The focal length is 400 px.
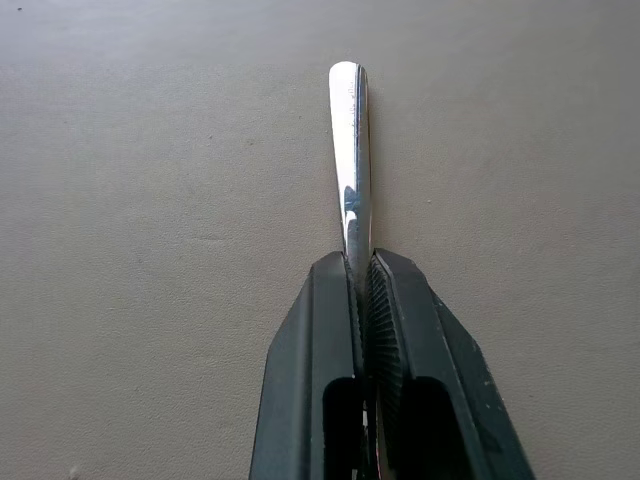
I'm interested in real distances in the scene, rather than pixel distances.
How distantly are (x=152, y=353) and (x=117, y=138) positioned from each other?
7.2cm

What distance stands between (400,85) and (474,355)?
0.093m

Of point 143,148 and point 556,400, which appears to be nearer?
point 556,400

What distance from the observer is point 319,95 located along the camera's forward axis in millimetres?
127

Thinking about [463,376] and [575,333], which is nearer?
[463,376]

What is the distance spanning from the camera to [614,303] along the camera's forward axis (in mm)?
97

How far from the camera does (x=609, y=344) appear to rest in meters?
0.093

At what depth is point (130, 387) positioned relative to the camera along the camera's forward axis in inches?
3.65

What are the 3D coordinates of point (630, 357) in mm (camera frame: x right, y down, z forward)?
(73, 27, 91)

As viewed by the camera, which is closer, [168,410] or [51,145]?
[168,410]

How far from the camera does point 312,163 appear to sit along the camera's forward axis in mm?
118

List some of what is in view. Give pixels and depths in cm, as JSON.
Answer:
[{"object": "silver spoon", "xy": [352, 159], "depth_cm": 11.7}]

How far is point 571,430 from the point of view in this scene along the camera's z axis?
3.41 inches

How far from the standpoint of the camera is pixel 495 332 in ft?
0.320

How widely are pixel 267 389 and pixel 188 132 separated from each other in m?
0.092

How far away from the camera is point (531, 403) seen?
0.090 meters

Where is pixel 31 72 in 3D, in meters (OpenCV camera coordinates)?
(-0.101, -0.059, 0.136)
